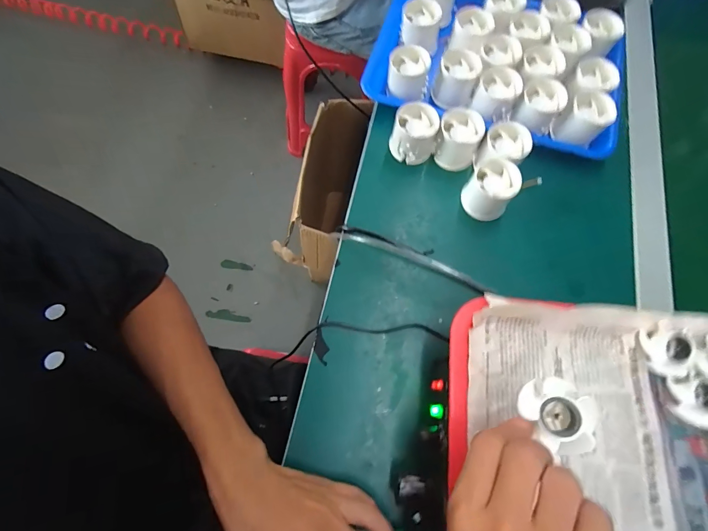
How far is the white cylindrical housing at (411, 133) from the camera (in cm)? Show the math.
Edges: (414, 102), (414, 165)
Actual span: about 8.1 cm
Span in the image = 165 - 102 = 63 px
Focal length: about 350 px
Depth = focal length * actual span / span in the image = 350 * 8.1 / 63 = 45.0 cm
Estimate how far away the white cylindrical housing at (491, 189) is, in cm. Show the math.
Edges: (510, 161), (469, 216)
Actual span: about 8.3 cm
Span in the image = sqrt((510 - 469)^2 + (216 - 161)^2) = 69 px
Depth = focal length * actual span / span in the image = 350 * 8.3 / 69 = 42.1 cm
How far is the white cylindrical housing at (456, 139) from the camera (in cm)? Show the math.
Edges: (466, 108), (454, 172)
Actual span: about 8.3 cm
Span in the image = sqrt((466 - 454)^2 + (172 - 108)^2) = 65 px
Depth = focal length * actual span / span in the image = 350 * 8.3 / 65 = 44.7 cm
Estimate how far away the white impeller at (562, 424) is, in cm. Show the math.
Edges: (557, 377), (557, 462)
Actual span: about 5.3 cm
Span in the image = 462 - 377 = 85 px
Depth = focal length * actual span / span in the image = 350 * 5.3 / 85 = 21.8 cm
